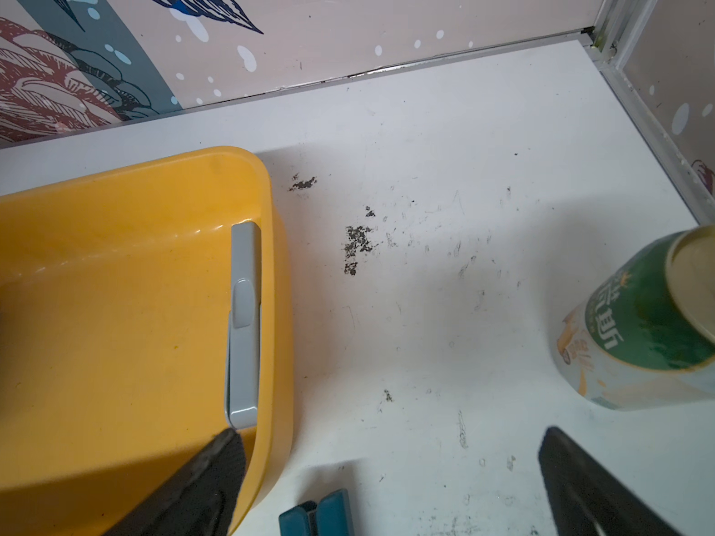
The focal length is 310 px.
Q: Does the drink can at (693, 320) lie on the left-hand or right-hand side of the gripper?
A: right
Q: how far do the fingers have to go forward to get to the drink can at (693, 320)
(Unit: centimeters) Just the number.
A: 2.9
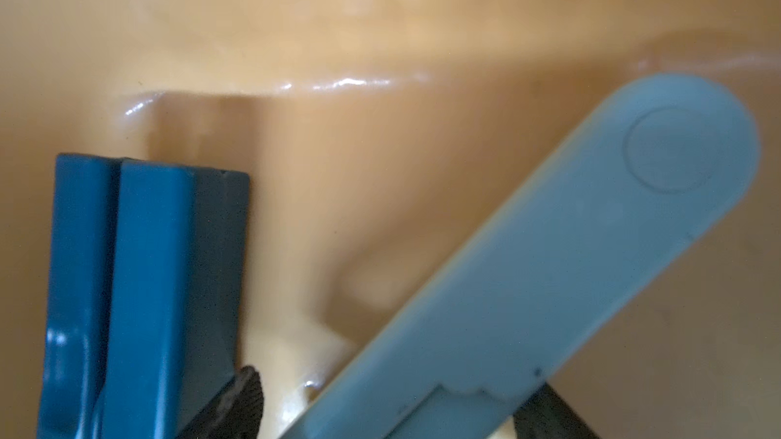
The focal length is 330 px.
Q: Does the slim mint-green plastic plier at (579, 236) lie on the left-hand or right-hand side of the gripper?
A: right
